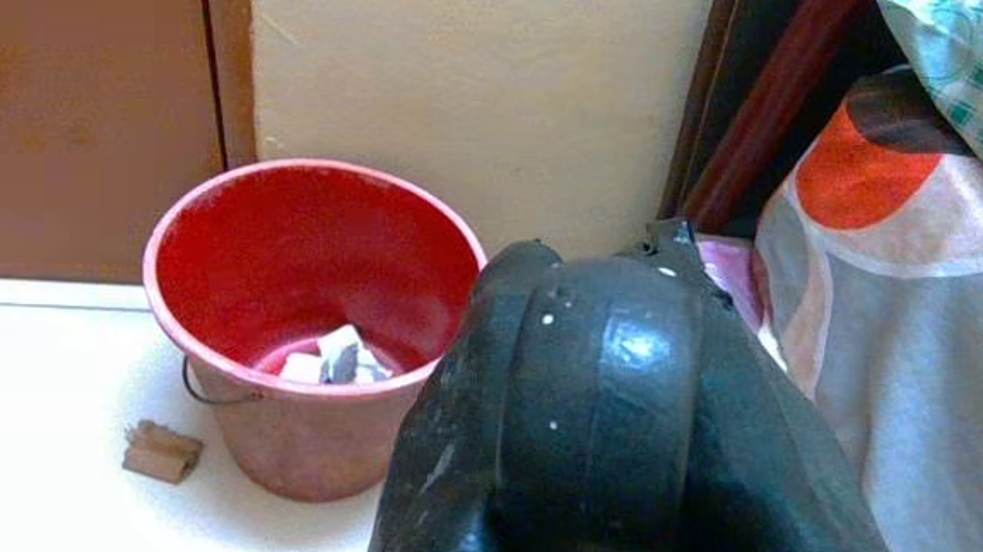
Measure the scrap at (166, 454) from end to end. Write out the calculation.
True size ≈ 7.6 cm
Endpoints: (127, 441), (196, 464)
Size in pixels = √((196 - 127)² + (464 - 441)²) = 73 px
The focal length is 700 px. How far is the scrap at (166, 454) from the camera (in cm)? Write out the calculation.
Distance from the camera = focal length · true size / size in pixels = 700 · 7.6 / 73 = 72.9 cm
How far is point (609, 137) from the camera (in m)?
0.749
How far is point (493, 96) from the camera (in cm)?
69.9
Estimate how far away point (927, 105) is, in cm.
48.8
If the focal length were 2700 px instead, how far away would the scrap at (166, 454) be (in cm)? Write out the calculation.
Distance from the camera = focal length · true size / size in pixels = 2700 · 7.6 / 73 = 281.1 cm
